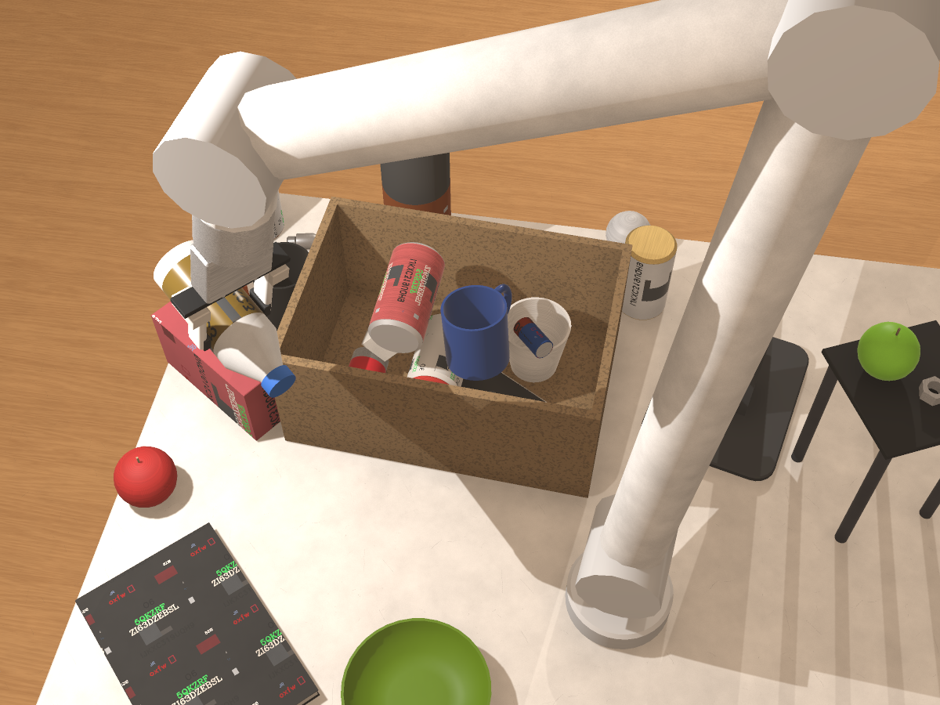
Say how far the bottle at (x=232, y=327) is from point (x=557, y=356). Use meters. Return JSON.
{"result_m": 0.51}
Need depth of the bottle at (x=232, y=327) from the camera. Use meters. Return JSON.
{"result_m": 1.07}
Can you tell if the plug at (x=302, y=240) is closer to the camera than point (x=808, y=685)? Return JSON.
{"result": false}
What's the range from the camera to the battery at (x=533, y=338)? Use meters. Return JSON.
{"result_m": 1.41}
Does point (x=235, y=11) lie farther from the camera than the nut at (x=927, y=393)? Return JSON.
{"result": true}
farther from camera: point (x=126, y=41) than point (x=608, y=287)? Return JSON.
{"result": true}
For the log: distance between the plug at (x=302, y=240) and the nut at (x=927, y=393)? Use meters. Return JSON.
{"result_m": 0.84}
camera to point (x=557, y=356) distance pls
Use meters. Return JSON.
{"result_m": 1.46}
